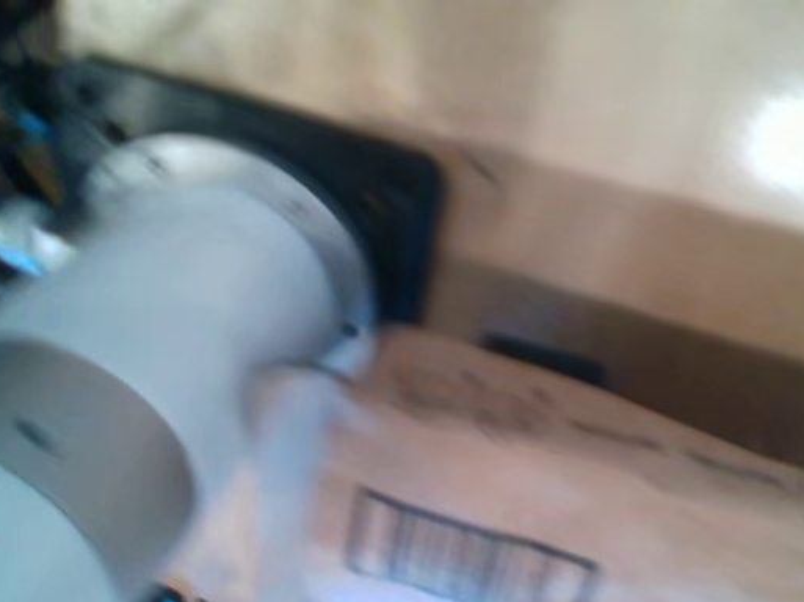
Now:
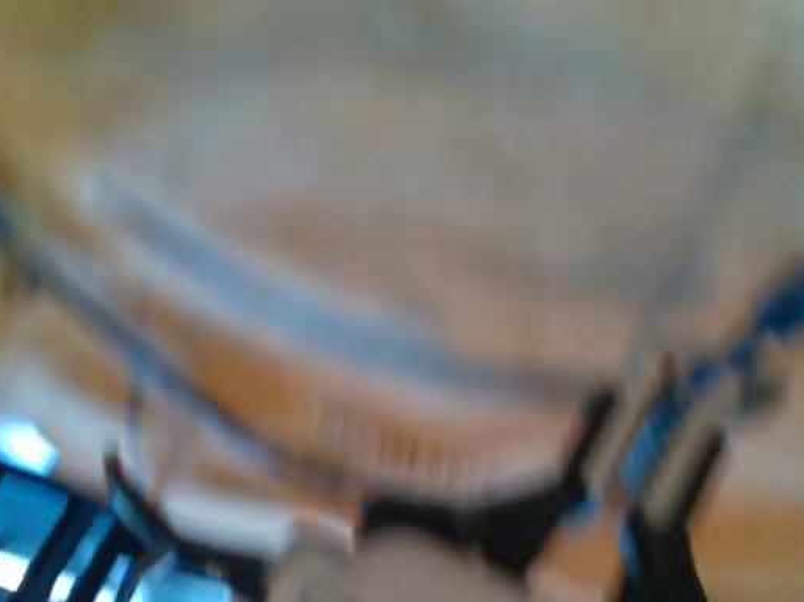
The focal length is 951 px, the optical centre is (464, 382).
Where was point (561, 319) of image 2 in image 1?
out of view
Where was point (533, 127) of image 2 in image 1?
out of view
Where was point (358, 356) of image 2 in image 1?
out of view
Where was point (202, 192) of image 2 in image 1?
out of view
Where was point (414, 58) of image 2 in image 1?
out of view
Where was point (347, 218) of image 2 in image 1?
out of view
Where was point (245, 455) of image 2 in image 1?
out of view
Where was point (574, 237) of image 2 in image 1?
out of view
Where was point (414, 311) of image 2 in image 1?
out of view
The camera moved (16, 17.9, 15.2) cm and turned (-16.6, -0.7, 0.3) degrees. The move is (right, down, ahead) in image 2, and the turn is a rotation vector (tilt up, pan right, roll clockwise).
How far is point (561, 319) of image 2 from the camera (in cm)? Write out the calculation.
In image 1: out of view, so can't triangulate
Estimated depth ≈ 37.2 cm
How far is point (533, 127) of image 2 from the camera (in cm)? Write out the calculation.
In image 1: out of view, so can't triangulate
Estimated depth ≈ 29.8 cm
